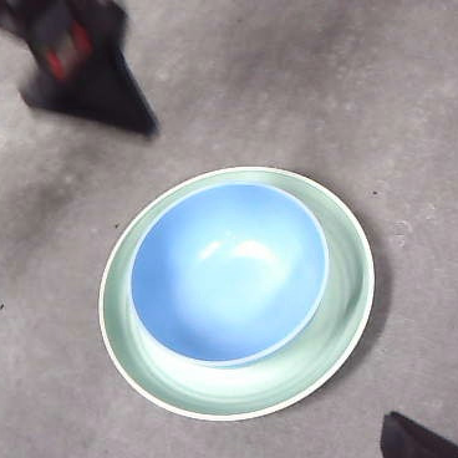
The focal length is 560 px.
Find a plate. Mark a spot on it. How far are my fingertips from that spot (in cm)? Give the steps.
Where the fingertips would meet: at (179, 431), depth ≈ 12.3 cm
Plate: at (346, 286), depth ≈ 39.7 cm
Ahead = object depth - fingertip depth = 39.7 - 12.3 = 27.4 cm
Right of the fingertips ≈ 12.0 cm
Down from the fingertips ≈ -3.7 cm
Total distance = sqrt(ahead^2 + right^2 + down^2) = sqrt(27.4^2 + 12.0^2 + (-3.7)^2) = 30.1 cm
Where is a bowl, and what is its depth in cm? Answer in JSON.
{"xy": [228, 273], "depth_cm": 43.3}
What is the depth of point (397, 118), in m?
0.45
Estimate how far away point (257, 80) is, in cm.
50.6
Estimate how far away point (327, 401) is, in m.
0.37
